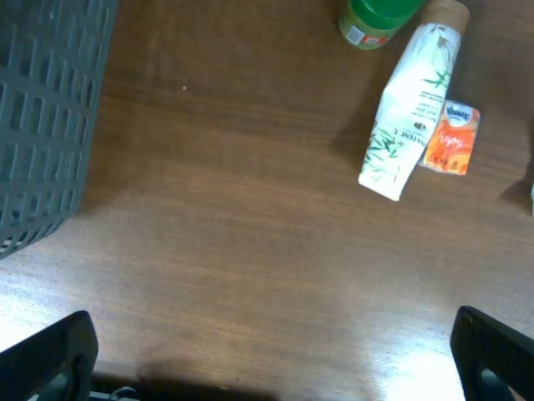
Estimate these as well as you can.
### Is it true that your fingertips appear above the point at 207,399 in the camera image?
Yes

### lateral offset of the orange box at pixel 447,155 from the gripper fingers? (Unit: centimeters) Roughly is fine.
Right by 19 centimeters

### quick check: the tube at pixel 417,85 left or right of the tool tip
Right

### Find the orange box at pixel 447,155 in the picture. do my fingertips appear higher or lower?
Lower

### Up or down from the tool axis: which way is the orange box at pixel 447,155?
Down

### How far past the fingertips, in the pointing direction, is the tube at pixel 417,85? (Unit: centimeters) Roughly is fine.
Around 33 centimeters

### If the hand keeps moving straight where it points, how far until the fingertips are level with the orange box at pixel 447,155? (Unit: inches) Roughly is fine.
Around 12 inches

